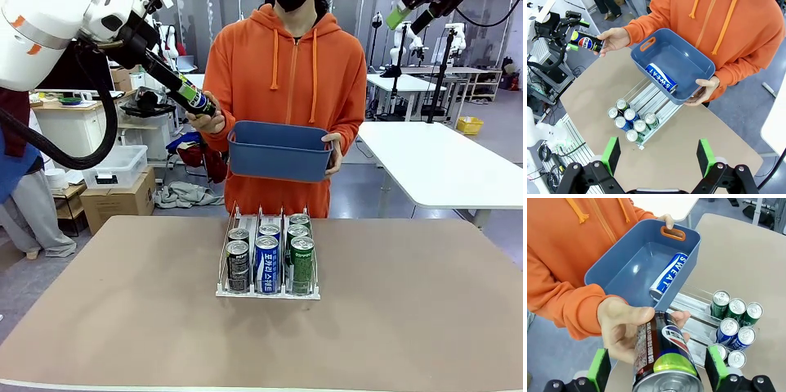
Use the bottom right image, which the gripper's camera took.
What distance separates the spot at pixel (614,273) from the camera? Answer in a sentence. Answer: The range from the camera to the spot at pixel (614,273) is 496 mm.
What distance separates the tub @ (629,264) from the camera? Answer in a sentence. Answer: The range from the camera to the tub @ (629,264) is 523 mm.
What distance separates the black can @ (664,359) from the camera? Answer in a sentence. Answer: The range from the camera to the black can @ (664,359) is 132 mm.
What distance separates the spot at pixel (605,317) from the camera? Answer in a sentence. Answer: The range from the camera to the spot at pixel (605,317) is 256 mm.
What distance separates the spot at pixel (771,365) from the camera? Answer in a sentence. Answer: The range from the camera to the spot at pixel (771,365) is 493 mm.
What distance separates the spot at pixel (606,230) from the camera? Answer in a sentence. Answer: The range from the camera to the spot at pixel (606,230) is 460 mm.
